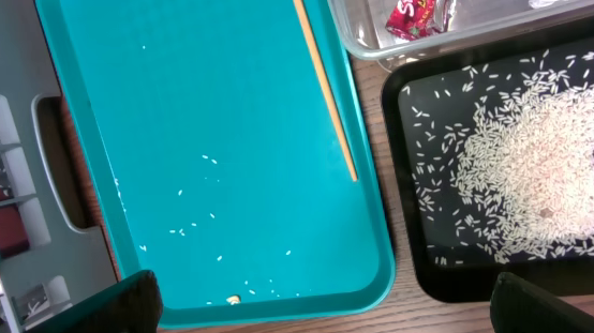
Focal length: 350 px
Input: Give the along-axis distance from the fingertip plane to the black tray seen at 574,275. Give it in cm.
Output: 14
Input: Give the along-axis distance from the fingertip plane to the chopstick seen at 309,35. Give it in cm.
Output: 25
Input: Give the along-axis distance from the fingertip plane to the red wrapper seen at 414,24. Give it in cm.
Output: 21
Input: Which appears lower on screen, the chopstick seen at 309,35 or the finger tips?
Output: the finger tips
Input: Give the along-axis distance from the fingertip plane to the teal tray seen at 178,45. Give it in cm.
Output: 28
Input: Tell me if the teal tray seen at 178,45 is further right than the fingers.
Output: no
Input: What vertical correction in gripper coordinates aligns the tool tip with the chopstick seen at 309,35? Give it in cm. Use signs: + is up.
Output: 5
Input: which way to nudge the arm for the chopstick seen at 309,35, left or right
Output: left
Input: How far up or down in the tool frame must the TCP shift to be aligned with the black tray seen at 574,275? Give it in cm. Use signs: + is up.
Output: -12
